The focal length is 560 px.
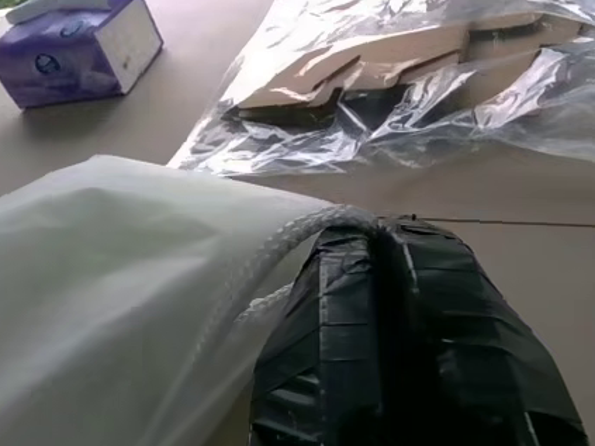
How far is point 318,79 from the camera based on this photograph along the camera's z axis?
331mm

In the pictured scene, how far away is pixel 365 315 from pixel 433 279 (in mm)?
11

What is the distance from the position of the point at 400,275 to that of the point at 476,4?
31.8 cm

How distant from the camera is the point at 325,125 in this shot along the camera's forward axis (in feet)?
1.022

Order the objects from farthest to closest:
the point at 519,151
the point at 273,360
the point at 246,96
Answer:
1. the point at 246,96
2. the point at 519,151
3. the point at 273,360

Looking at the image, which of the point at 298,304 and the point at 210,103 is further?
the point at 210,103

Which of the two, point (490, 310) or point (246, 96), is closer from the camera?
point (490, 310)

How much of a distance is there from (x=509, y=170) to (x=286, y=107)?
142 millimetres

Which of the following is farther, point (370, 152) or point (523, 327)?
point (370, 152)

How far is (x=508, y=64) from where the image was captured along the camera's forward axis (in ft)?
0.907

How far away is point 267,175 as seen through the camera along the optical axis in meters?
0.302

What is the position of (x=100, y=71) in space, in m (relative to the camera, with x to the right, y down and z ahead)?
(-0.157, -0.121, 0.440)

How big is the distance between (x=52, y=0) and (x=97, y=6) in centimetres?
5.1

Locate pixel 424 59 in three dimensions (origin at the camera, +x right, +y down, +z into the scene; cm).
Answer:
(7.1, -9.1, 30.2)

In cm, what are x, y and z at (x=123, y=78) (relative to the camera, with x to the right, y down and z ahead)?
(-14.0, -11.7, 44.5)

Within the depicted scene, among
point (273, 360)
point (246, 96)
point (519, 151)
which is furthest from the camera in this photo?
point (246, 96)

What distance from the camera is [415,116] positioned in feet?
0.937

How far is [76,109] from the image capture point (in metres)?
0.453

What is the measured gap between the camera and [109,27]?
0.443 m

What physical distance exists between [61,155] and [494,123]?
0.293 meters

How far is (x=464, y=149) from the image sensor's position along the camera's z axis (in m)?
0.264

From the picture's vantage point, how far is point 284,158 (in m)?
0.308

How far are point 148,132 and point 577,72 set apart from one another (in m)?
0.271
